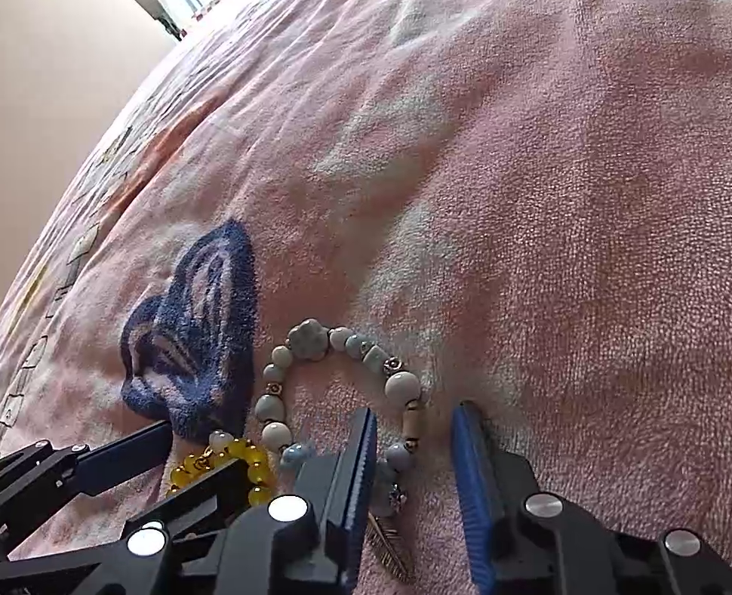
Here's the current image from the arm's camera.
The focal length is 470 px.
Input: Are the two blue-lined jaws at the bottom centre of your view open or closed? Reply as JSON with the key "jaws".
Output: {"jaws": "open"}
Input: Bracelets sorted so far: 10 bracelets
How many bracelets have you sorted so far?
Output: I have sorted 10 bracelets so far.
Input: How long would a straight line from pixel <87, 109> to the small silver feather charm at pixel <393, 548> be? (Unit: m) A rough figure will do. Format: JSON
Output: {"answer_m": 2.01}
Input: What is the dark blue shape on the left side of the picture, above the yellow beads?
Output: It is a butterfly design on the pink fabric.
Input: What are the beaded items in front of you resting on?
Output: A pink fuzzy blanket
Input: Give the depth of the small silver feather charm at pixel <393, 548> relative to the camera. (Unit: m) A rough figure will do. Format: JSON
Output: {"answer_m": 0.11}
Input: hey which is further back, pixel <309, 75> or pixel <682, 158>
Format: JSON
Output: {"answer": "pixel <309, 75>"}
